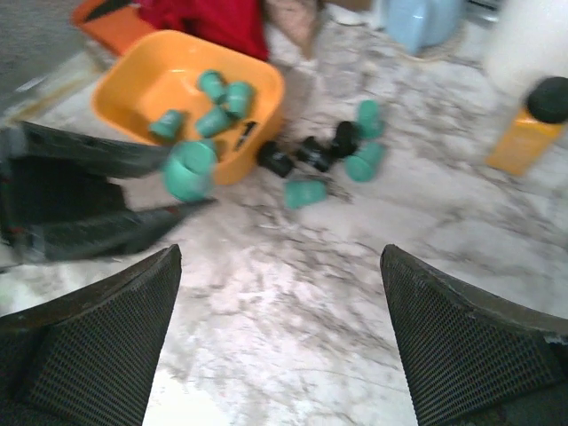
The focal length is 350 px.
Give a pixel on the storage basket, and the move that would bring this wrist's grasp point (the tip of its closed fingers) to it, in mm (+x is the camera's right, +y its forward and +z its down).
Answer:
(177, 67), offset (-157, 372, -241)

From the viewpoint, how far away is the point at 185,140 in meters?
0.48

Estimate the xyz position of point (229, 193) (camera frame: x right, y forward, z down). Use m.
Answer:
(-0.071, 0.439, -0.028)

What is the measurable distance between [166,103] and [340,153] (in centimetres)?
27.3

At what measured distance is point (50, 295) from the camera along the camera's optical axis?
428mm

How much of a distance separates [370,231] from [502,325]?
0.33 m

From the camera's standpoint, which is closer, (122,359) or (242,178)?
(122,359)

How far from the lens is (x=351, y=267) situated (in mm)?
380

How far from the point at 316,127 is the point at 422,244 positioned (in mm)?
198

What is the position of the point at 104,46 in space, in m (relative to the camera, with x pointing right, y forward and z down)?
(-0.301, 0.572, -0.279)

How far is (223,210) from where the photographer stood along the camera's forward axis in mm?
431

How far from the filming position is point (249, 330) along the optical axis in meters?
0.37

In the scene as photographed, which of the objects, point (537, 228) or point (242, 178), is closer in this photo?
point (537, 228)

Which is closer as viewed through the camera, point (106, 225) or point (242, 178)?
point (106, 225)

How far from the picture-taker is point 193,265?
1.344 feet

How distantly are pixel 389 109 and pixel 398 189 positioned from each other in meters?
0.12

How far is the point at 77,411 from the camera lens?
78 millimetres

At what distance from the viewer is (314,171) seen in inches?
16.95
